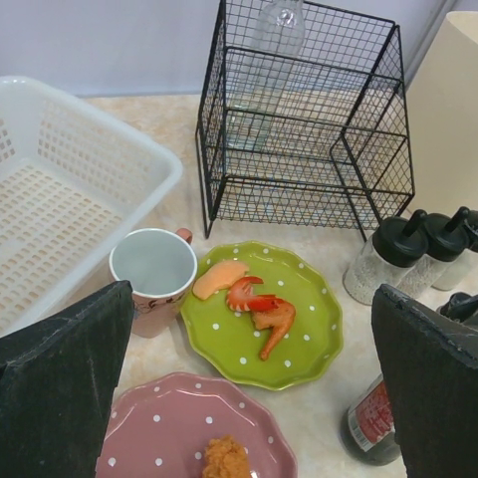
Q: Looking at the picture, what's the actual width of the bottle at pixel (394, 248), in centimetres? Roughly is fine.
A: 6
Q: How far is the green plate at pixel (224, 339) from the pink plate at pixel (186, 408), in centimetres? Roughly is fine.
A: 9
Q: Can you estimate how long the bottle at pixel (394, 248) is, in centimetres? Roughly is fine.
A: 14
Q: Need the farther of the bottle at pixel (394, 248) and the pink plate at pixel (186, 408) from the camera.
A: bottle
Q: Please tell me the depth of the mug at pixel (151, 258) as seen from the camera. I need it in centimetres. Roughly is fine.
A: 45
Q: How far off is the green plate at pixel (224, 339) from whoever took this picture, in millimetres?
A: 477
